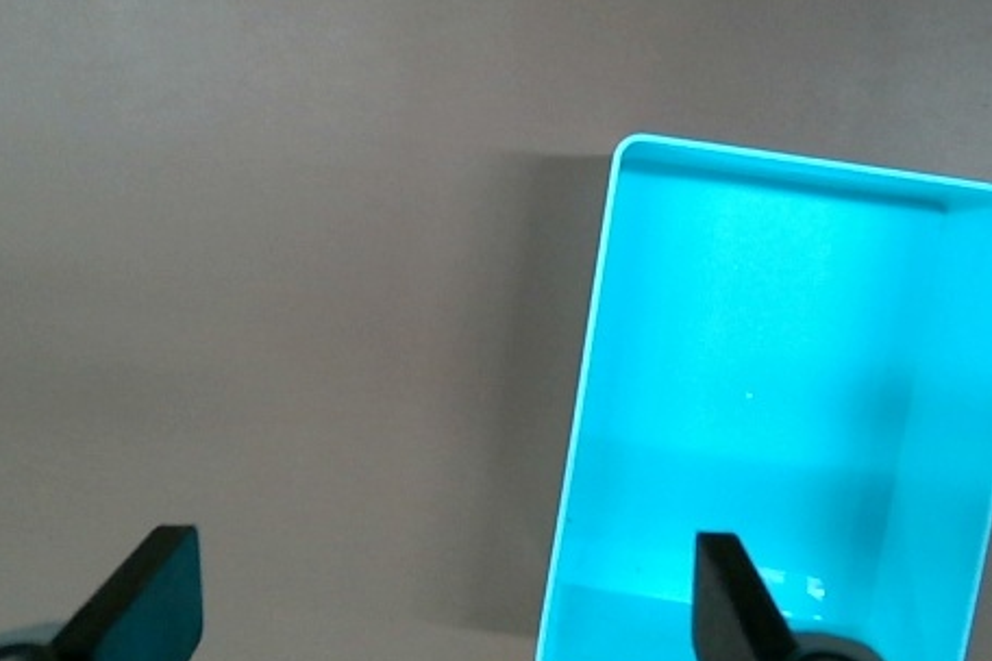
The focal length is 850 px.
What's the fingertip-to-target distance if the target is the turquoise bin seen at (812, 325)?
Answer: It's 43.6 cm.
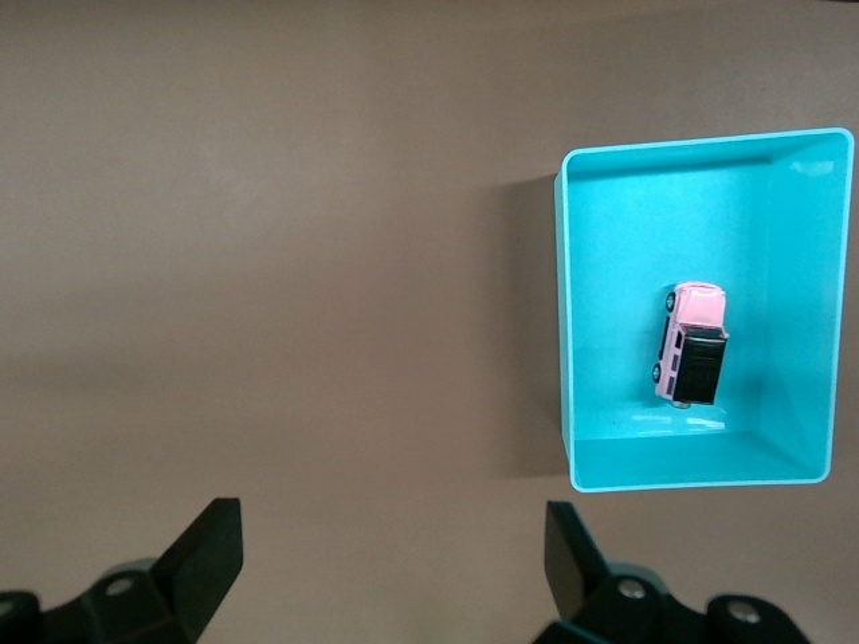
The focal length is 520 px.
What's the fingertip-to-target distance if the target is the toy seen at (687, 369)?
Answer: It's 44.7 cm.
